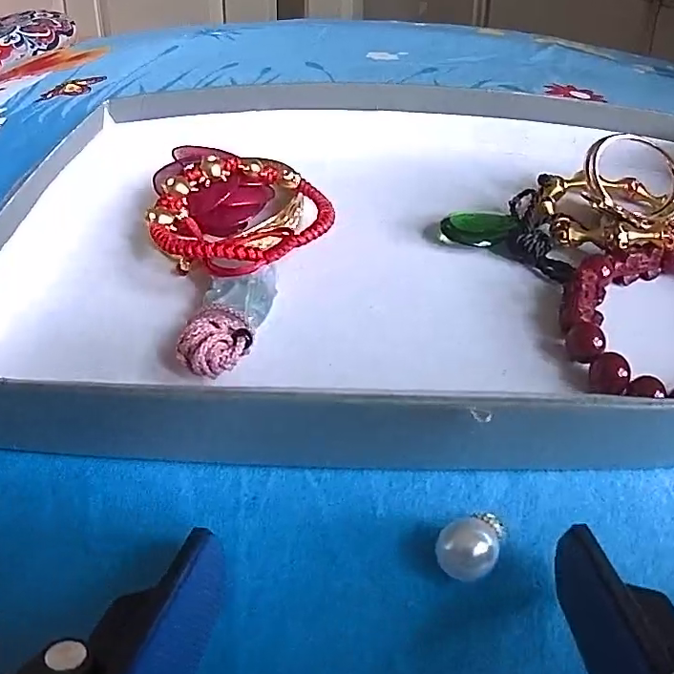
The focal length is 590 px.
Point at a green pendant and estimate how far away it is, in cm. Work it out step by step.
Location: (480, 229)
Endpoints: (439, 230), (513, 230)
Apparent size = 513 − 439 = 74 px
Physical size ≈ 2.6 cm
Depth = focal length × physical size ÷ apparent size = 590 × 2.6 ÷ 74 = 20.7 cm
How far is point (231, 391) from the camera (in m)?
0.118
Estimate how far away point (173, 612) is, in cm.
8.8
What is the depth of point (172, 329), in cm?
17.1
